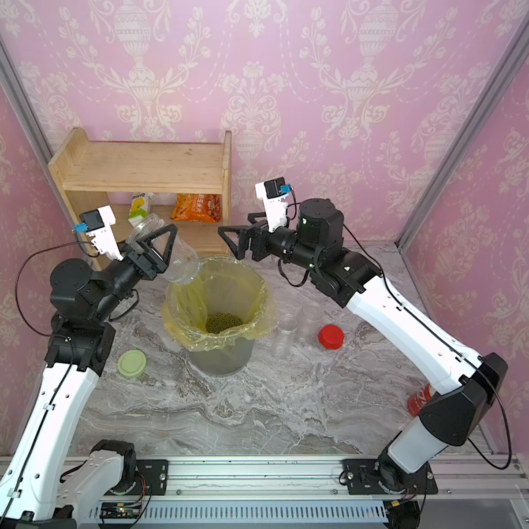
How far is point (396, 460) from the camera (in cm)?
63.7
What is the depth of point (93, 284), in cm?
46.9
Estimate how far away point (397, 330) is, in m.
0.48
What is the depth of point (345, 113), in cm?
88.8
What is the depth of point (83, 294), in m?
0.46
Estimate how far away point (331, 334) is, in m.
0.96
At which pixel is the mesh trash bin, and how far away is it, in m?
(229, 358), 0.821 m
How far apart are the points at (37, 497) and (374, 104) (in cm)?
105.5
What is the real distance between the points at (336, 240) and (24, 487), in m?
0.53
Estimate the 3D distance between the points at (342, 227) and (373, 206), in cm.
71.0
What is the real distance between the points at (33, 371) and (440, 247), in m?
1.30
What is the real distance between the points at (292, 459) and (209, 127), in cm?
89.3
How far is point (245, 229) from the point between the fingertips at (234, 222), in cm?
10.6
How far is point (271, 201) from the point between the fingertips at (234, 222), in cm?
11.3
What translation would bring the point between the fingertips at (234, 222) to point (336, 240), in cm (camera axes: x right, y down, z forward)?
16.1, 5.3, -15.2
